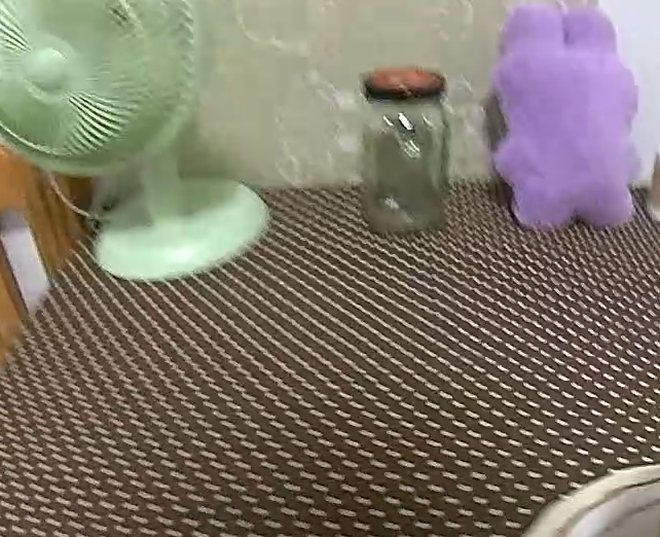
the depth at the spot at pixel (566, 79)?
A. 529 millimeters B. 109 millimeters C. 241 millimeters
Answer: A
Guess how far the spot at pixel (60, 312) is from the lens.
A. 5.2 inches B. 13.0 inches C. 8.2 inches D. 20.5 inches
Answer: D
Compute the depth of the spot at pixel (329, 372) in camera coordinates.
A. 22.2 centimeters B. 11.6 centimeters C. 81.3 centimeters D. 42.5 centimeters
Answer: D
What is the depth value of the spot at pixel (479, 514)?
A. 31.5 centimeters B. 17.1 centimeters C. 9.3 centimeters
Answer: A
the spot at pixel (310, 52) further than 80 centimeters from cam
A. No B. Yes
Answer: A
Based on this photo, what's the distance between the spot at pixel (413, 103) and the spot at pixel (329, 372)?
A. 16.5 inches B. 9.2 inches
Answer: B
